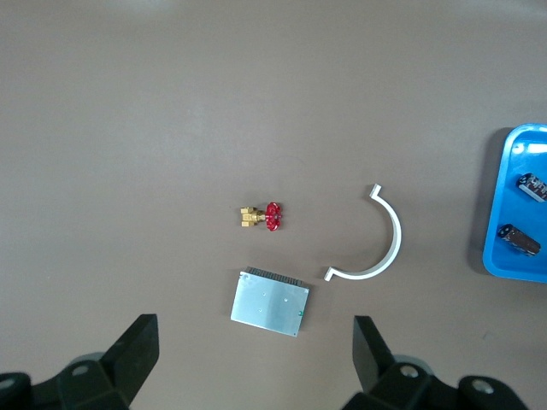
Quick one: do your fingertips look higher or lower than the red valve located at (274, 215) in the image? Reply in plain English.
The fingertips are lower in the image.
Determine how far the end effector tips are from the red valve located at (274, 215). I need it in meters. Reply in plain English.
Distance from the claw tips to the red valve located at (274, 215) is estimated at 0.428 meters.
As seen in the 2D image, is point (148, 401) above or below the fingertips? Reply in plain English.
Point (148, 401) appears below the fingertips in the 2D image.
